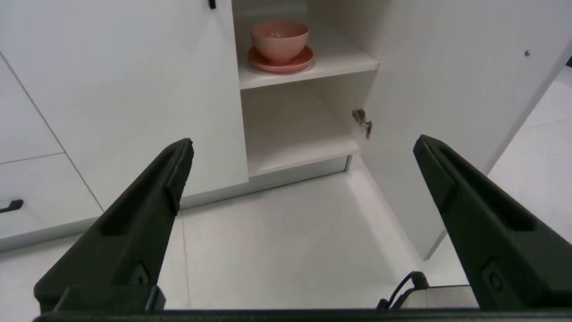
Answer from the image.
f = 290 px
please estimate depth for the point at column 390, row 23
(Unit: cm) 66.7 cm
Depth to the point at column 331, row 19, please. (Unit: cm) 88.9 cm
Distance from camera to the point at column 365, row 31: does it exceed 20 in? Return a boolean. true
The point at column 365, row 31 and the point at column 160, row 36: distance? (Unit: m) 0.502 m
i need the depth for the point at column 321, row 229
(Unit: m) 0.821 m
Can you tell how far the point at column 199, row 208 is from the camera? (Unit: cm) 85.1 cm
